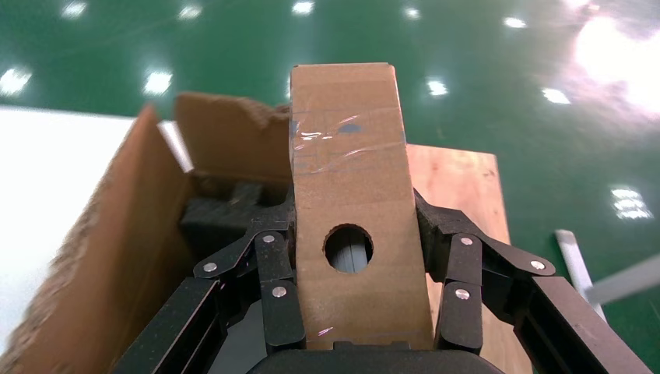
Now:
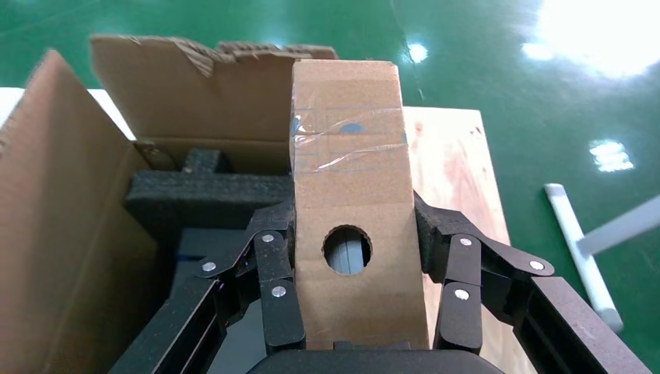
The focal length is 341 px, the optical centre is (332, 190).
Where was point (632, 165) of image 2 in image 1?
[646, 216]
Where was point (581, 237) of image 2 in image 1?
[590, 286]
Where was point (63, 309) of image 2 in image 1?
[128, 313]
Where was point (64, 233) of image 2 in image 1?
[136, 250]
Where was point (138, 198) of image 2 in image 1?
[191, 222]
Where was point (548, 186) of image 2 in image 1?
[559, 232]
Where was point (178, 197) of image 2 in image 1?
[224, 225]
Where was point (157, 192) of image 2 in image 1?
[207, 219]
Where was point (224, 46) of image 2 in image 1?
[279, 107]
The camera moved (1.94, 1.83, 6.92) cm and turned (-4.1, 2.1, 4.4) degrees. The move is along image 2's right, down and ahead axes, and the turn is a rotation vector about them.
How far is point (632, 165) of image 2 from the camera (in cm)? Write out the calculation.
Same point in image 1: (646, 216)
Lens distortion: small
With the camera's turn undone = (646, 216) rotated by (4.1, -2.1, -4.4) degrees = (624, 168)
Shift in x = 624 - 632 = -8 px, too small to triangulate
Depth by eye ≈ 154.7 cm
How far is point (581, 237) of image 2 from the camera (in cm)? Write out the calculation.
Same point in image 1: (590, 286)
Lens distortion: small
With the camera's turn undone = (590, 286) rotated by (4.1, -2.1, -4.4) degrees = (573, 239)
Shift in x = 573 - 581 = -8 px, too small to triangulate
Depth by eye ≈ 129.3 cm
